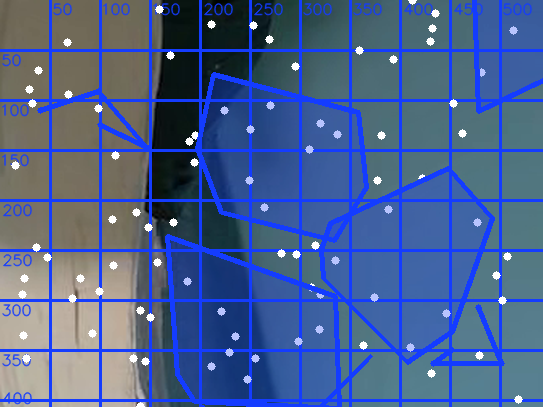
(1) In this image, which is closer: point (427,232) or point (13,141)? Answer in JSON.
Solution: {"estimate": "point (13,141)"}
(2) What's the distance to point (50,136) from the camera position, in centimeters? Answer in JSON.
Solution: {"estimate_cm": 6.3}
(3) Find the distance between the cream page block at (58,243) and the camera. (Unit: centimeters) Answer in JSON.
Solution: {"estimate_cm": 6.9}
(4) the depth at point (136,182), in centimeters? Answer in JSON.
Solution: {"estimate_cm": 6.7}
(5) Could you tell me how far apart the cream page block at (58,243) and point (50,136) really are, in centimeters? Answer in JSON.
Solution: {"estimate_cm": 1.3}
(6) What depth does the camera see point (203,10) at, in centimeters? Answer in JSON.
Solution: {"estimate_cm": 6.2}
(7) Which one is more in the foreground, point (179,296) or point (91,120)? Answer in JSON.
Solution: {"estimate": "point (91,120)"}
